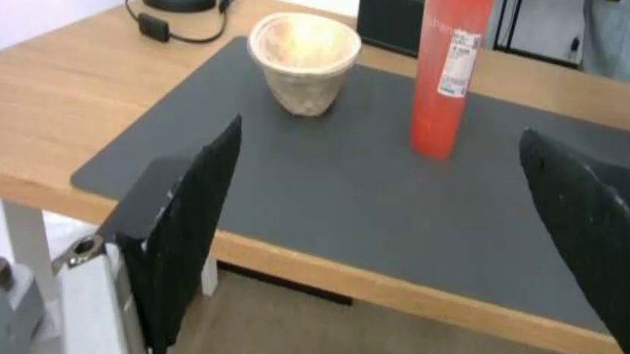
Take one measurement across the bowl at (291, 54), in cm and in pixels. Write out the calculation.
True size ≈ 13.2 cm
Opposite edges: (250, 33), (343, 82)
Apparent size = √((343 − 250)² + (82 − 33)²) = 105 px
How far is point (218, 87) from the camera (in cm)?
50.7
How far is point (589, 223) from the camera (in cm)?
9.8
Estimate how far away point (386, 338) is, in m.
1.297
